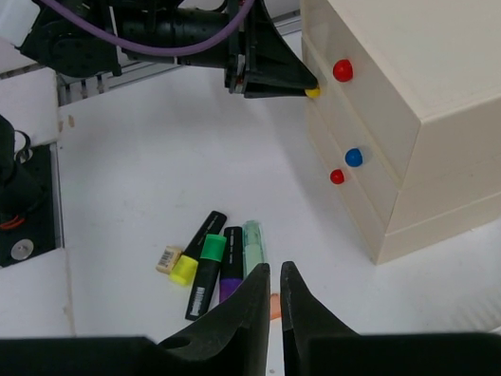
Judging by the photo, is the red knob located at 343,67 more to the left or more to the right than the yellow highlighter cap located at 183,272?
Answer:
Right.
With respect to the image's vertical axis, is the red knob displaced down or up from the yellow highlighter cap located at 183,272?
Answer:
Up.
